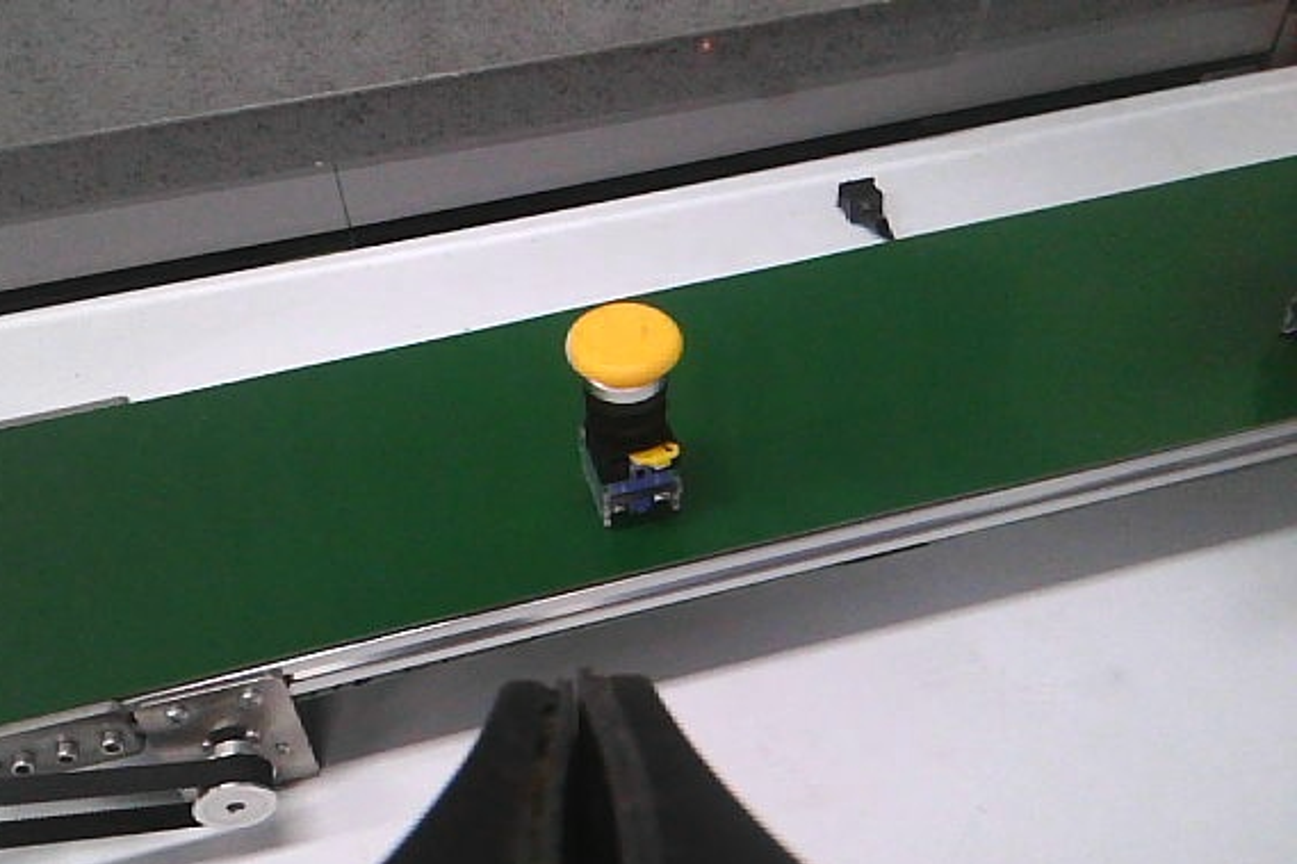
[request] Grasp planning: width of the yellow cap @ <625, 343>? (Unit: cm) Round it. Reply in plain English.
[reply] From the image, the width of the yellow cap @ <625, 343> is estimated at 4 centimetres.
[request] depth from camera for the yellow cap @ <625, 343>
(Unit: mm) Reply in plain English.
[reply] The camera sees the yellow cap @ <625, 343> at a depth of 359 millimetres.
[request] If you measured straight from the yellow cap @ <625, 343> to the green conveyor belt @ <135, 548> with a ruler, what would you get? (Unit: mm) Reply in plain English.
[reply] The yellow cap @ <625, 343> and the green conveyor belt @ <135, 548> sit about 199 millimetres from each other.
